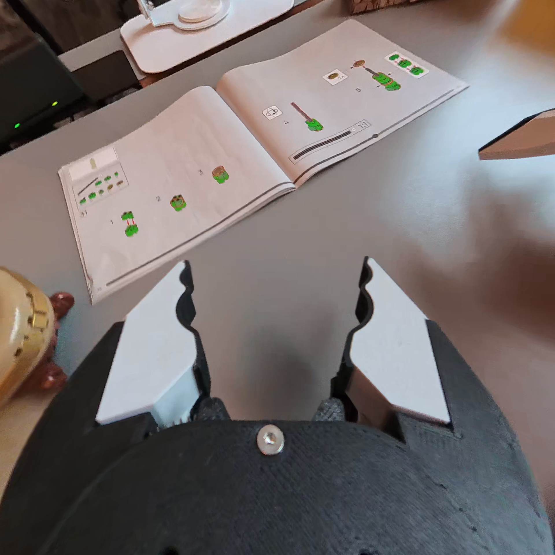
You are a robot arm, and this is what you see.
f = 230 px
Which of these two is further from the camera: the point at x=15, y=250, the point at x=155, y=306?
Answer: the point at x=15, y=250
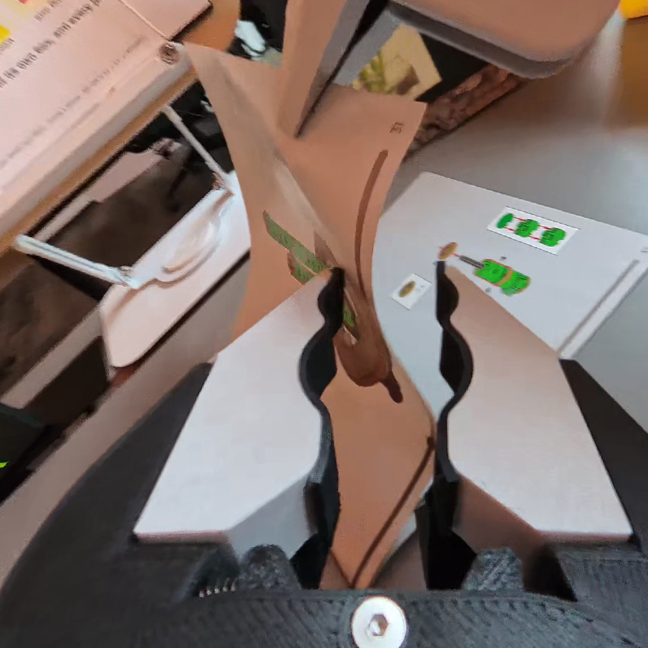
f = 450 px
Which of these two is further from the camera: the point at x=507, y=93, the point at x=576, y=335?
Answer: the point at x=507, y=93
